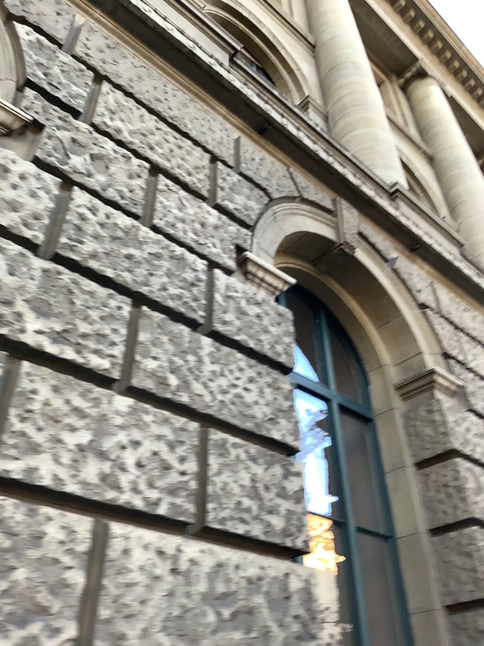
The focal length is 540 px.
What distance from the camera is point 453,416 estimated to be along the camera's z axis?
13.8ft

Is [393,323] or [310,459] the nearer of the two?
[310,459]

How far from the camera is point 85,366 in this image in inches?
87.6

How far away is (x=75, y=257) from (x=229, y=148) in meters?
1.97

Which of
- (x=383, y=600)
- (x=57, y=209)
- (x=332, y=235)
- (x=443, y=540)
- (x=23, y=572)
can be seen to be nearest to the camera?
(x=23, y=572)

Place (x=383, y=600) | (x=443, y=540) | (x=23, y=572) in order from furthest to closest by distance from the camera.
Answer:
(x=383, y=600) → (x=443, y=540) → (x=23, y=572)

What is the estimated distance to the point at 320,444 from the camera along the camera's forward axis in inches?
166

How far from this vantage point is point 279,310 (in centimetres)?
345

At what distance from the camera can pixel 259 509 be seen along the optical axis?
249 cm

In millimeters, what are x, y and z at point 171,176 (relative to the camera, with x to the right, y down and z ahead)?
(-427, -858, 3318)

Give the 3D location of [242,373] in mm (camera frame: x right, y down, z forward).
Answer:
(5, 305, 2895)

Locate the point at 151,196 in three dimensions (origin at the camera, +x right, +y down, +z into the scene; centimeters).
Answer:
(-51, -68, 307)

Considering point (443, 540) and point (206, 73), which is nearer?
point (443, 540)

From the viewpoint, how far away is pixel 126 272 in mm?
2639

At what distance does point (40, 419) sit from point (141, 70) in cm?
266

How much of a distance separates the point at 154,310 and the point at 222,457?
2.55 ft

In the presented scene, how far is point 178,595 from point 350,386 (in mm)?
3138

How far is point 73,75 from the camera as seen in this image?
3.11 meters

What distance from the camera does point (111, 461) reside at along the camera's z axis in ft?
6.82

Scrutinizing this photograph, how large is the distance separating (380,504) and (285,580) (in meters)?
2.33

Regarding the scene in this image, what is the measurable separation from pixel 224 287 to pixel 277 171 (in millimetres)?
1662

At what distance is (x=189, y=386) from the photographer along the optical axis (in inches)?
101

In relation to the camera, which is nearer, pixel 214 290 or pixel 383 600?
pixel 214 290
